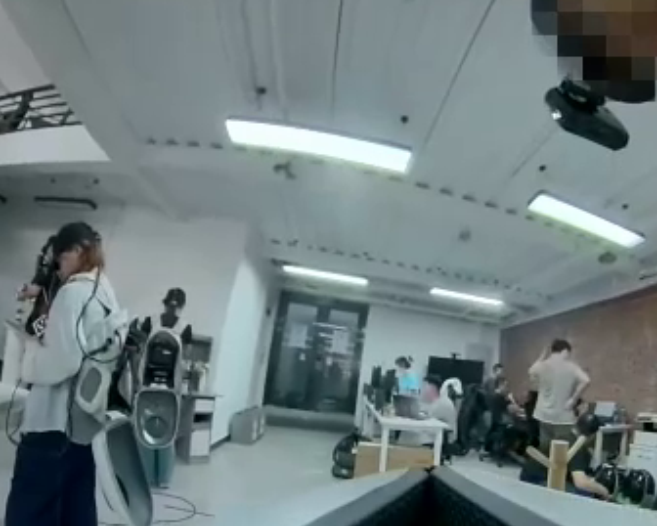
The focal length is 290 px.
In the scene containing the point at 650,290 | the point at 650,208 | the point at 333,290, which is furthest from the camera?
the point at 333,290

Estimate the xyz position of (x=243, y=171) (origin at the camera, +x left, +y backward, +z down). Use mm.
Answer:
(819, -2936, -867)

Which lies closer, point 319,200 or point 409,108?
point 409,108

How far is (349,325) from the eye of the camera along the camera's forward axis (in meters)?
5.91

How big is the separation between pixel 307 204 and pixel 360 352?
3.24 meters

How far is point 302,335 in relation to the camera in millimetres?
5915

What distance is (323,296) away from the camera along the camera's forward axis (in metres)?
6.15

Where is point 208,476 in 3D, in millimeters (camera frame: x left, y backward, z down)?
(1295, -2475, 1928)

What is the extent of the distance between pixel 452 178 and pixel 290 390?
485.8 centimetres

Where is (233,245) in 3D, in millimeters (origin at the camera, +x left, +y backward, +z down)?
(1210, -3978, -236)

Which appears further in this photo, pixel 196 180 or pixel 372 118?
pixel 196 180

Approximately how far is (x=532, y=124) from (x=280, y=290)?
5.34m

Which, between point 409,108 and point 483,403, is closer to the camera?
point 409,108

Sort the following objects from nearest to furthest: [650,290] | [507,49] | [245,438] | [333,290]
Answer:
[507,49], [650,290], [245,438], [333,290]

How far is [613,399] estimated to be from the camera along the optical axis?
2329mm

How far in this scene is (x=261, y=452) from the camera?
3450mm

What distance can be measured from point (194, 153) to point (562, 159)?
3.25 metres

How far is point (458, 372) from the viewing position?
5.01m

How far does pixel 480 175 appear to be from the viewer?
2.34 m

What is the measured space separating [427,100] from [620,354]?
12.582 feet

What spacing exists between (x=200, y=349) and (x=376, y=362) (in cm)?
318.8

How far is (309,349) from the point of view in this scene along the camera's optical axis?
5.82 metres

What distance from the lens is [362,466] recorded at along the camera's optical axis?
2.25 metres
